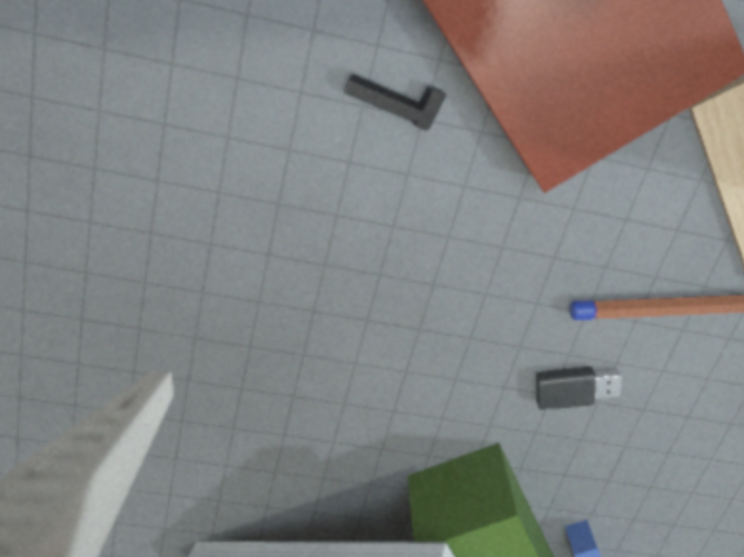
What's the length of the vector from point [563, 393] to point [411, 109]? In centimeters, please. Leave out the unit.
15.0

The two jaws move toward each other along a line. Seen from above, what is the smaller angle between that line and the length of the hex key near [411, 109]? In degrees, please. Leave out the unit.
24

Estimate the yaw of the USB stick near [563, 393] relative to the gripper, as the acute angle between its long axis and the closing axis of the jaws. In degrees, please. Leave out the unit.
5

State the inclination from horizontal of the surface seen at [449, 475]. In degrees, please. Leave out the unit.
90

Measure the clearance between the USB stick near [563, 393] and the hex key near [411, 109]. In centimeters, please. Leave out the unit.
12.7

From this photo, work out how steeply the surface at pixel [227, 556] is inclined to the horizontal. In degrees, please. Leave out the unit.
90

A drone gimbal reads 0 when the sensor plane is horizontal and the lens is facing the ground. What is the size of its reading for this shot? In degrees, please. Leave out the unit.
31

